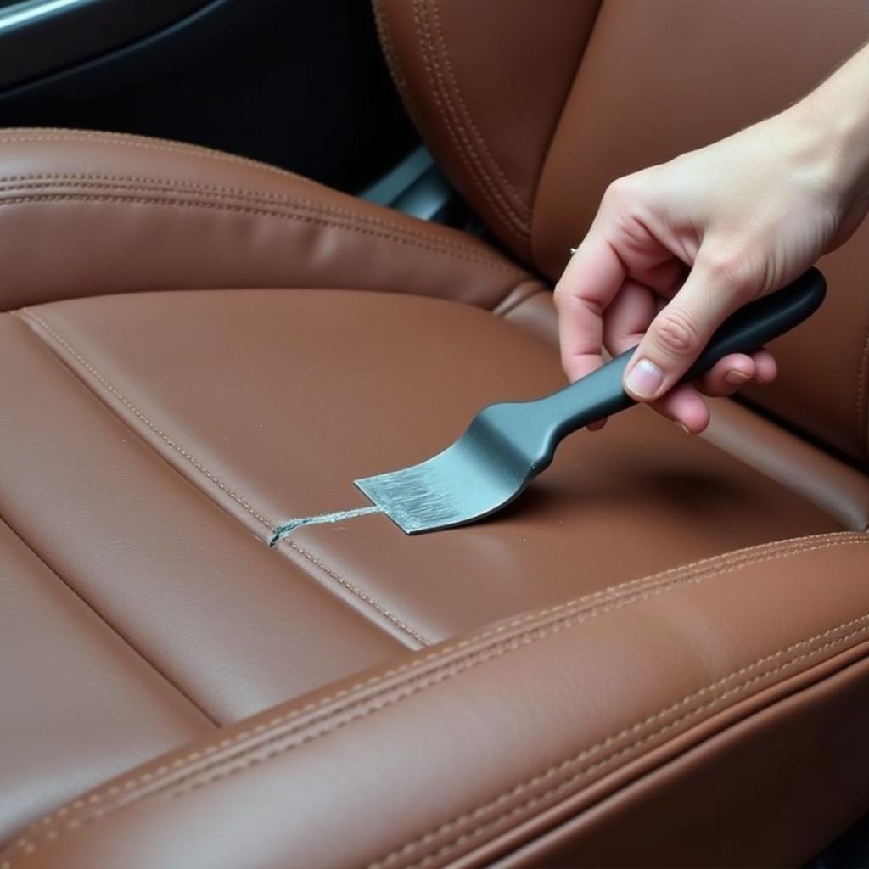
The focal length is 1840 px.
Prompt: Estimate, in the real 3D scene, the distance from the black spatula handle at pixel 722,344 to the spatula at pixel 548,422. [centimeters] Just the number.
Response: 7.2

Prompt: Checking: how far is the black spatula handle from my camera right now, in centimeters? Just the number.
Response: 69.7

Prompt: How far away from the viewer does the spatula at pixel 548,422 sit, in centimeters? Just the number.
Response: 69.6

